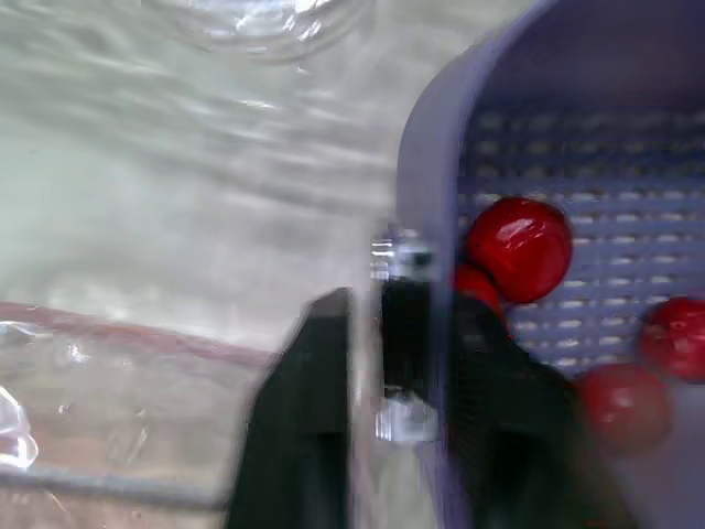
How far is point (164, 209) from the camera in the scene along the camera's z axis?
0.125 metres

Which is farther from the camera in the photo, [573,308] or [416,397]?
[573,308]

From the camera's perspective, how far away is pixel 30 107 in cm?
11.3

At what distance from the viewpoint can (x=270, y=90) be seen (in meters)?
0.119

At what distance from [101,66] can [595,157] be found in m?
0.143

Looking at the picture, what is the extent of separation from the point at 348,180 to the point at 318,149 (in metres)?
0.012

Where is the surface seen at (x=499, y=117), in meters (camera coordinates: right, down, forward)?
(0.041, -0.042, 0.121)

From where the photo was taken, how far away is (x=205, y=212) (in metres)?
0.126

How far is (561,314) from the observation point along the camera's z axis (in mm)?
142

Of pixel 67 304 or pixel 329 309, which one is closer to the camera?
pixel 329 309

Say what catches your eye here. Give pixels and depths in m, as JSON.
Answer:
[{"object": "cherries", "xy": [518, 248], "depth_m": 0.116}]

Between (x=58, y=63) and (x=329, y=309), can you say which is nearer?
(x=329, y=309)

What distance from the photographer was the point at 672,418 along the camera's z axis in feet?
0.451

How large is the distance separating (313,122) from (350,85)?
15 millimetres

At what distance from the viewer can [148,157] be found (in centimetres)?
12.0

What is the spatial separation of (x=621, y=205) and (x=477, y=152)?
0.051 metres

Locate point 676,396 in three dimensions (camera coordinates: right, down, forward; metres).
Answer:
(0.110, 0.044, 0.145)

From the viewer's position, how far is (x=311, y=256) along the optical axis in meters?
0.133
